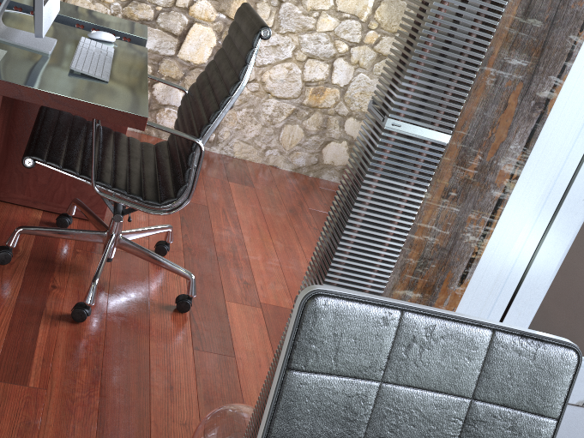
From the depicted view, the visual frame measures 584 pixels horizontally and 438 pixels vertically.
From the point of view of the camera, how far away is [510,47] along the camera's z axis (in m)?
1.21

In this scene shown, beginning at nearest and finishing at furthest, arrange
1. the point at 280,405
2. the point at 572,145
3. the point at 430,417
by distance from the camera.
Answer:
the point at 280,405 < the point at 430,417 < the point at 572,145

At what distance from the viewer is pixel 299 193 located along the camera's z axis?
13.7 feet

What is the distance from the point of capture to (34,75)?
81.0 inches

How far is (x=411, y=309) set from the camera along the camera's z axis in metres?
1.03

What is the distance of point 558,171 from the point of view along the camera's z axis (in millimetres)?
1331

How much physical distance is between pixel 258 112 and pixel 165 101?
524 millimetres

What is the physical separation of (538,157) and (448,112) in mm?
185

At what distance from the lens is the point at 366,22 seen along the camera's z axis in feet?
13.7

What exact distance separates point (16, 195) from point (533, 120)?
2.21 m

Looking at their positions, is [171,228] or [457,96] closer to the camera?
[457,96]

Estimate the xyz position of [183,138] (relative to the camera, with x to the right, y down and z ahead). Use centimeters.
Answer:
(-35, -26, 245)

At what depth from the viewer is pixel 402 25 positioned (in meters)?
1.24

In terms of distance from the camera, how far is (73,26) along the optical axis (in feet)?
9.47

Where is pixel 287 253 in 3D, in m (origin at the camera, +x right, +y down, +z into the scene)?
(-0.02, 0.15, 3.38)

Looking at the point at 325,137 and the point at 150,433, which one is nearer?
the point at 150,433

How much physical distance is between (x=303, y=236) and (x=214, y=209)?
1.44ft

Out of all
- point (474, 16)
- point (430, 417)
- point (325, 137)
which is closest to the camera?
point (430, 417)

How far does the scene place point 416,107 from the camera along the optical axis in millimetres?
1214

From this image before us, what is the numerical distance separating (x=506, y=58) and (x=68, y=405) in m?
1.43

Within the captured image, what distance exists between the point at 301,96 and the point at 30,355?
2543mm

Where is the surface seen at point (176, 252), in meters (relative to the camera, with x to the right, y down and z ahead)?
(-0.46, 0.13, 3.03)

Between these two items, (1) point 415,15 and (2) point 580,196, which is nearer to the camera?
(1) point 415,15
